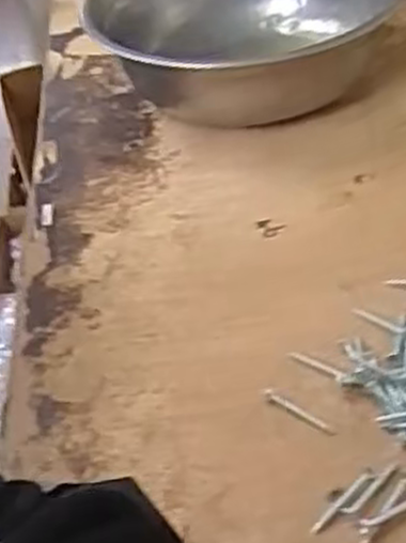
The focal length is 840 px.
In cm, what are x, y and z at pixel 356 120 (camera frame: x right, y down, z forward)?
(9.5, -9.3, 51.6)

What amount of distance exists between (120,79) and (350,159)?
190mm

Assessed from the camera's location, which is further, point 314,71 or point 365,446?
point 314,71

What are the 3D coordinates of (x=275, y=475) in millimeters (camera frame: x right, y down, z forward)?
(29, 82, 335)

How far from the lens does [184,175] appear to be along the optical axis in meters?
0.496

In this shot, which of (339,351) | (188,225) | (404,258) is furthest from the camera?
(188,225)

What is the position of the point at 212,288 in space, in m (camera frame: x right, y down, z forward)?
(0.005, 0.008, 0.424)

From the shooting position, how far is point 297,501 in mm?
325

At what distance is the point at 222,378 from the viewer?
378 millimetres

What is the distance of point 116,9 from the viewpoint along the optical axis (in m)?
0.587

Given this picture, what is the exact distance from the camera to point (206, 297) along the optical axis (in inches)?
16.48

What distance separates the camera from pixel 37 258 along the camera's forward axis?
1.502 feet

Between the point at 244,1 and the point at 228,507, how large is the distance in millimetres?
401

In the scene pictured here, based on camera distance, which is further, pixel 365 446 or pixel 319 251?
pixel 319 251

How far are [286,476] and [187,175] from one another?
217 mm

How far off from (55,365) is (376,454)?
0.510ft

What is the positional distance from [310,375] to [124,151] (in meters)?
0.221

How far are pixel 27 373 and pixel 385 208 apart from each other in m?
0.205

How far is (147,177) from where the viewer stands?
499 millimetres

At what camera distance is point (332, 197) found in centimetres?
46.2

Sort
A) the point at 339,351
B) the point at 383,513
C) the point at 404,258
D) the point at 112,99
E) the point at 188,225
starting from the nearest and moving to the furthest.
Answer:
the point at 383,513
the point at 339,351
the point at 404,258
the point at 188,225
the point at 112,99

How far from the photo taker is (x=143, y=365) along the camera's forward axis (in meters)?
0.390

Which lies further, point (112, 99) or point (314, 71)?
point (112, 99)
